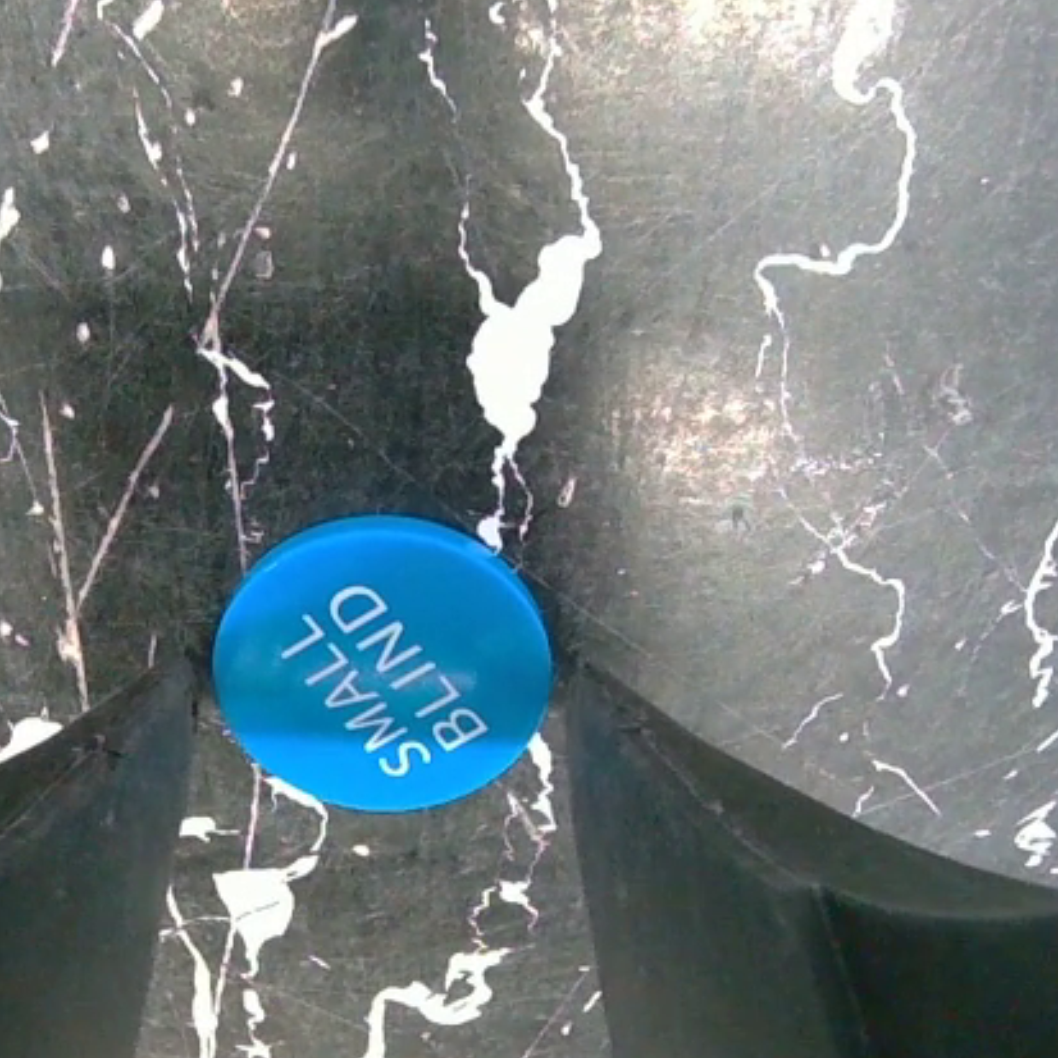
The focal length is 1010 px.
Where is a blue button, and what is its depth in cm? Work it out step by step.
Pixel: (380, 651)
Edge pixels: (226, 611), (542, 717)
Size in the image = sqrt((542 - 226)^2 + (717 - 611)^2) = 333 px
Real size: about 4.9 cm
Depth = focal length * real size / size in the image = 1010 * 4.9 / 333 = 14.9 cm
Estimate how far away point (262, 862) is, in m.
0.174
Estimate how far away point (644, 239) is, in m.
0.123
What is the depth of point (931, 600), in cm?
14.7
